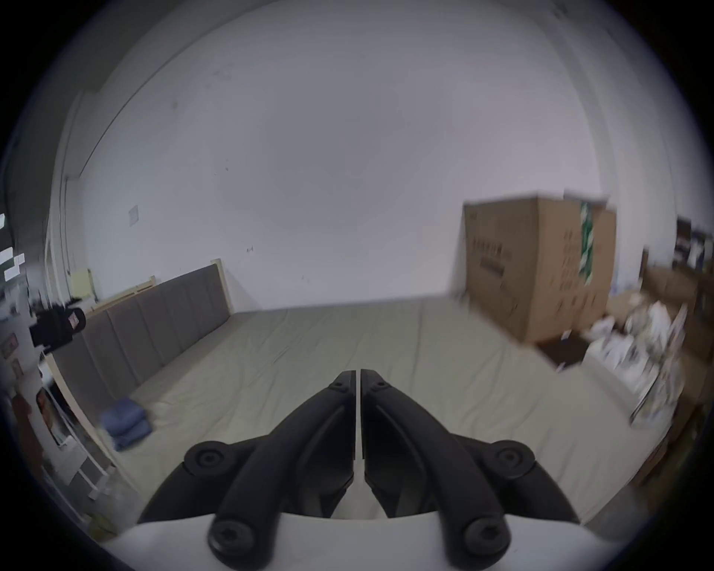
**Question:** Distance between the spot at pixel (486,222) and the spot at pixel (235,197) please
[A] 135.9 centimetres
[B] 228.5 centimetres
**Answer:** A

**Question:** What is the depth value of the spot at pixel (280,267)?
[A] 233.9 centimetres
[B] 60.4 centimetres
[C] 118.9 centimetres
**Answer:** C

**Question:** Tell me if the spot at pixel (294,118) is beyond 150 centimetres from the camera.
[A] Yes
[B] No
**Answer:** B

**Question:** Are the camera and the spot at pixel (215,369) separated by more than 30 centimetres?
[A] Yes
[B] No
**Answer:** A

